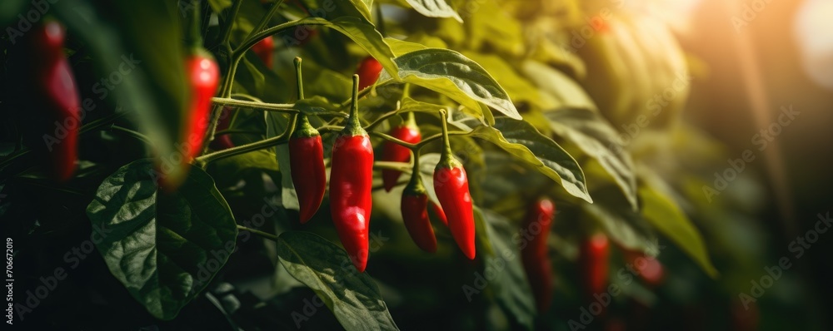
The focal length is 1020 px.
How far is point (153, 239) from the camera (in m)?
0.395
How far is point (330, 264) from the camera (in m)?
0.450
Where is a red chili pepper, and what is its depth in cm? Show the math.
Position in the image: (351, 186)
Endpoints: (353, 75), (360, 271)
Apparent span = sqrt((360 - 353)**2 + (271 - 75)**2) = 196 px
Actual span ~ 8.8 cm
Distance from the camera = focal length * actual span / apparent span = 1020 * 8.8 / 196 = 45.8 cm
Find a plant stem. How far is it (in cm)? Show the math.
Position in the image: (247, 146)
Endpoints: (194, 164), (294, 130)
Apparent span = sqrt((294 - 194)**2 + (164 - 130)**2) = 106 px
Actual span ~ 4.5 cm
Distance from the camera = focal length * actual span / apparent span = 1020 * 4.5 / 106 = 43.3 cm
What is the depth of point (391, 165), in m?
0.518
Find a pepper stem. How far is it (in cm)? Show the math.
Position in the image: (301, 116)
Endpoints: (296, 56), (305, 137)
Apparent span = sqrt((305 - 296)**2 + (137 - 56)**2) = 81 px
Actual span ~ 3.5 cm
Distance from the camera = focal length * actual span / apparent span = 1020 * 3.5 / 81 = 44.1 cm
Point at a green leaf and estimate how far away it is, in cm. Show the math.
Position in the image: (162, 235)
Endpoints: (113, 174), (203, 289)
Apparent span = sqrt((203 - 113)**2 + (289 - 174)**2) = 146 px
Actual span ~ 5.6 cm
Distance from the camera = focal length * actual span / apparent span = 1020 * 5.6 / 146 = 39.1 cm
